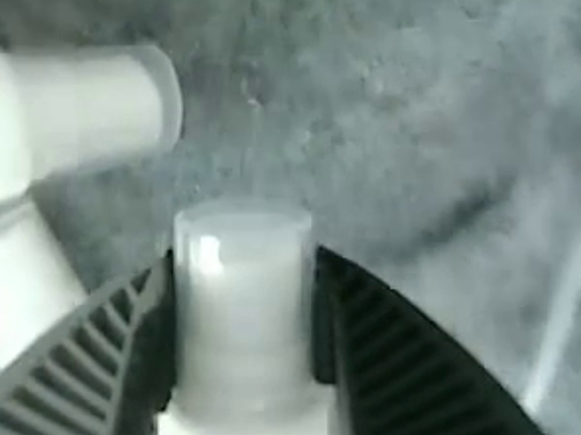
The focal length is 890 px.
**Tell me the distance from the viewpoint to the spot at pixel 481,10.
A: 28.7 centimeters B: 14.0 centimeters**
B

**Verify: the spot at pixel 101,67 has smaller depth from the camera than the spot at pixel 38,365.
A: Yes B: No**
B

**Could you estimate how far the spot at pixel 0,103 is from the camera?
A: 12.0 centimeters B: 19.1 centimeters**
A

**Which is farther out, the spot at pixel 73,416 or the spot at pixel 316,353?
A: the spot at pixel 316,353 B: the spot at pixel 73,416**
A

**I'd like the distance from the camera to the spot at pixel 268,217.
A: 19.0 centimeters B: 29.0 centimeters C: 12.4 centimeters D: 44.3 centimeters**
C

